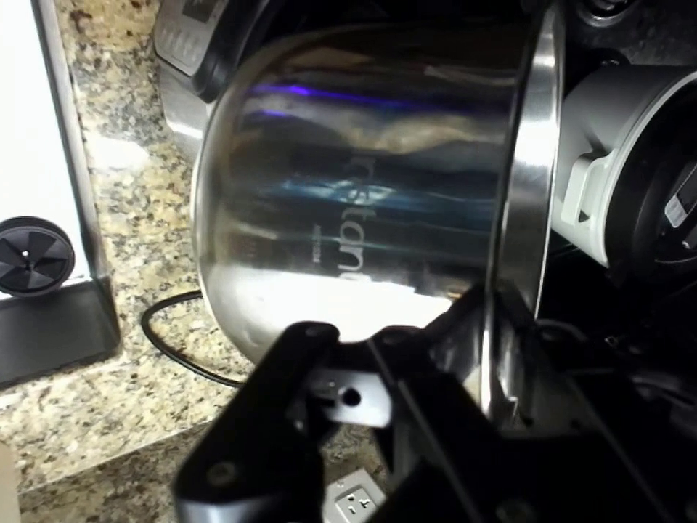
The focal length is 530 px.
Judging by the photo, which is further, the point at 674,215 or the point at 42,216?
the point at 42,216

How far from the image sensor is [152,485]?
548mm

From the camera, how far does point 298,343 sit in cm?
12.1

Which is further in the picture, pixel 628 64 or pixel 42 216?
pixel 628 64

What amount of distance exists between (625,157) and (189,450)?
1.797 feet

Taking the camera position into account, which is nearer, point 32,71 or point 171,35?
point 171,35

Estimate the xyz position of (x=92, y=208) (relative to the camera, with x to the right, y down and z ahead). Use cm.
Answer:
(-22.3, -4.6, 48.7)

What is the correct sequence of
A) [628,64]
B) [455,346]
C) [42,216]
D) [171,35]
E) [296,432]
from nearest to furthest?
[296,432] → [455,346] → [171,35] → [42,216] → [628,64]

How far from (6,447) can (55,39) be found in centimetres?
35.6

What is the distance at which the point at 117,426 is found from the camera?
1.839ft

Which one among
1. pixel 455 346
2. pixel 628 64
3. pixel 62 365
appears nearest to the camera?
pixel 455 346

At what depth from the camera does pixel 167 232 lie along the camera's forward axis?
49.7cm

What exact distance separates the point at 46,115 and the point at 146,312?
8.73 inches

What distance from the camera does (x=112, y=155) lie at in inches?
17.48

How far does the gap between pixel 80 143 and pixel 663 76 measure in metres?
0.55

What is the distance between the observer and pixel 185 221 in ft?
1.64

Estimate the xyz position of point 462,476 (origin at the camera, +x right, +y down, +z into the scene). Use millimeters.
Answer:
(17, 32, 77)

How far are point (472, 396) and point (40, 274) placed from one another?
1.983ft

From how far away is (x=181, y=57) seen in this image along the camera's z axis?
32.1cm

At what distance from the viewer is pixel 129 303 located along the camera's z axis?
1.666 feet

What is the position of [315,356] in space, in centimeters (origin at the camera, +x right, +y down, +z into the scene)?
(-0.7, 2.1, 11.6)

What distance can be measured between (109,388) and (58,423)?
52 millimetres

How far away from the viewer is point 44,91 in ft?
1.75
